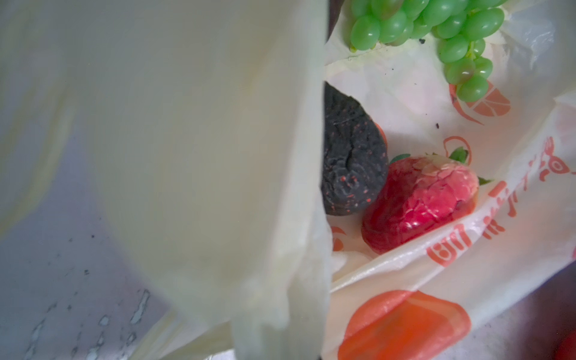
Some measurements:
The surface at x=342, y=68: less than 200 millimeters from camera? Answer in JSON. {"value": true}
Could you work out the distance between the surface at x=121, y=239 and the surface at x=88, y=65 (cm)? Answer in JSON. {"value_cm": 8.8}
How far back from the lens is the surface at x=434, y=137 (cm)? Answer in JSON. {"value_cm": 16.3}
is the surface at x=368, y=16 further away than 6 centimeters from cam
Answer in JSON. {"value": true}
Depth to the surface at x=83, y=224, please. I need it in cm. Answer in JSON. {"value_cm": 10.1}
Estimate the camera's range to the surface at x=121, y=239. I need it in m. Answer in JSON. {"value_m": 0.106}
